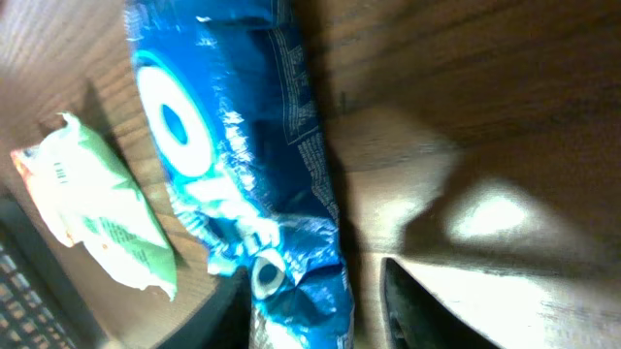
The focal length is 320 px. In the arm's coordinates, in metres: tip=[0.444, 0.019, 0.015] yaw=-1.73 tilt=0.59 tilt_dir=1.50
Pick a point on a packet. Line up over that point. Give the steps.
Packet: at (93, 208)
Going straight down, the gripper lands at: (312, 282)
Gap right in the image ≈ -0.160 m
Gap up in the image ≈ -0.034 m (measured in the arm's xy plane; from this camera angle, the point appears above the landing spot)
Image right, in the arm's axes = (cos(yaw), sin(yaw)) = (cos(-1.73), sin(-1.73)) = (-0.159, -0.987)
Image up, in the arm's axes = (-sin(yaw), cos(yaw)) = (0.987, -0.159)
Move = gap right * image right + gap up * image up = -0.160 * (-0.159, -0.987) + (-0.034) * (0.987, -0.159) = (-0.008, 0.163) m
Goal = tip + move = (0.444, 0.019) + (-0.008, 0.163) = (0.436, 0.182) m
Length of the move = sqrt((-0.008)^2 + 0.163^2) = 0.163 m
Already lined up (within 0.02 m)? 0.163 >= 0.02, so no
